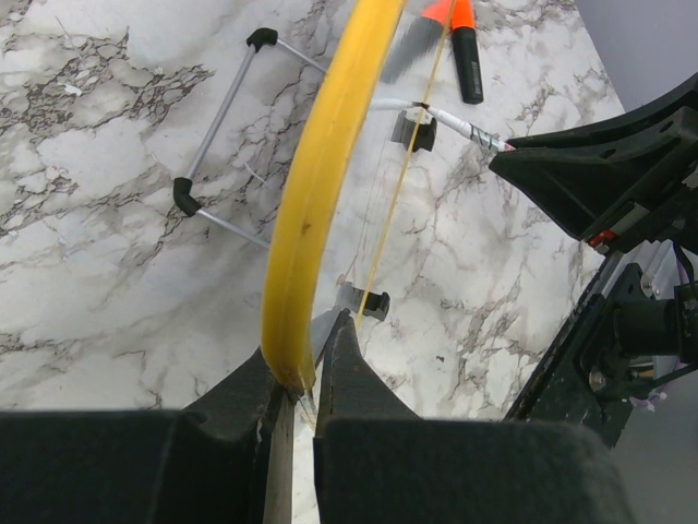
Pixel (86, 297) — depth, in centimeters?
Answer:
25.7 cm
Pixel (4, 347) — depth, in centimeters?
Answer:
23.1 cm
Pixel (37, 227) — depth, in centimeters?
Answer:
24.8 cm
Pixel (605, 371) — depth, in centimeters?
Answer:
53.1 cm
